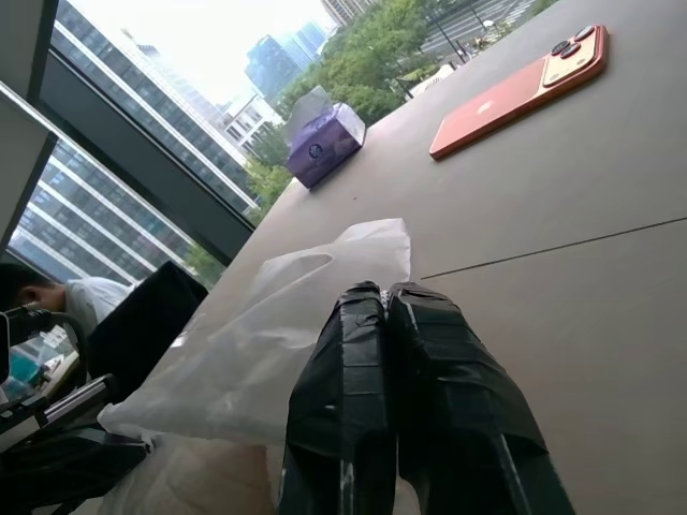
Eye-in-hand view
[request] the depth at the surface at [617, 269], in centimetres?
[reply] ~18.4 centimetres.
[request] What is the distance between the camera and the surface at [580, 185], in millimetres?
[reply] ~240 millimetres.
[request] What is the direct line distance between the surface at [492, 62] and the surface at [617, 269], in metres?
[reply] ~0.399 metres.
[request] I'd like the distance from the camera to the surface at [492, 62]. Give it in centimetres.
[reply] ~49.6 centimetres.
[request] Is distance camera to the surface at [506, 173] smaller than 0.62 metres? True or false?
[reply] True.
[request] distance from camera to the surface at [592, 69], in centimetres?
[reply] ~30.6 centimetres.
